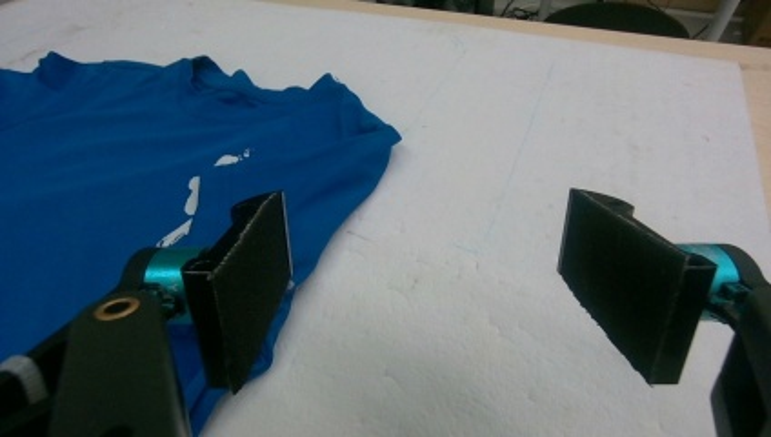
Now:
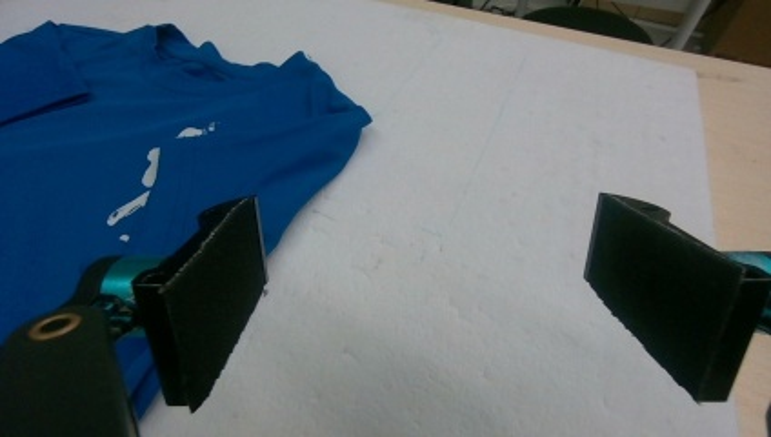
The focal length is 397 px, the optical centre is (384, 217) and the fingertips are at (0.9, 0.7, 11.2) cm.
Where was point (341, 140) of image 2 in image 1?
[371, 161]
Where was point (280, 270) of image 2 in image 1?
[319, 293]
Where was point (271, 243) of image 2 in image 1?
[309, 266]
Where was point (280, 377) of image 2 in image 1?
[324, 401]
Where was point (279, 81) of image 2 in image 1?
[308, 104]
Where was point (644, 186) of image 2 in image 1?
[689, 191]
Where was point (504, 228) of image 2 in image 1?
[541, 242]
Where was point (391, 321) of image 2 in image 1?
[431, 342]
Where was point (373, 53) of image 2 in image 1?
[399, 70]
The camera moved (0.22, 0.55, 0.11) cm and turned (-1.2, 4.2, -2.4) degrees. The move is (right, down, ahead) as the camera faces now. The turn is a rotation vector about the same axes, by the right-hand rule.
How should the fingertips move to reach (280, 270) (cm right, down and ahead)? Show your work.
Same point in image 1: (319, 293)
Lens distortion: small
Without the rotation = (319, 293) rotated by (1.2, -4.2, 2.4) degrees = (286, 282)
Disparity in y = 282 - 270 = 12 px
Pixels from centre = 282 - 217 = 65 px
Depth = (focal length * move down - pixels from centre * move ahead) / disparity = (397 * 0.55 - 65 * 0.11) / 12 = (218.35 - 7.15) / 12 = 211.2 / 12 = 17.6 cm
Right of the camera = (x - centre x) * depth / focal length = (280 - 384) * 17.6 / 397 = -4.6 cm
Down from the camera = (y - centre y) * depth / focal length = (270 - 217) * 17.6 / 397 = 2.3 cm
From the fingertips = (right, down, depth) - fingertips = (-4.6, 2.3, 17.6) - (0.9, 0.7, 11.2) = (-5.5, 1.6, 6.4) cm
If I closed now, would that point be between the fingertips? no
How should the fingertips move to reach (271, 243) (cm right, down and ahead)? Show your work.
Same point in image 1: (309, 266)
Lens distortion: small, but the parallax is too slight for a reliable depth
Depth by eye ~ 17.9 cm
Right of the camera = (x - centre x) * depth / focal length = (271 - 384) * 17.9 / 397 = -5.1 cm
Down from the camera = (y - centre y) * depth / focal length = (243 - 217) * 17.9 / 397 = 1.2 cm
From the fingertips = (right, down, depth) - fingertips = (-5.1, 1.2, 17.9) - (0.9, 0.7, 11.2) = (-6.0, 0.5, 6.7) cm
If I closed now, would that point be between the fingertips? no
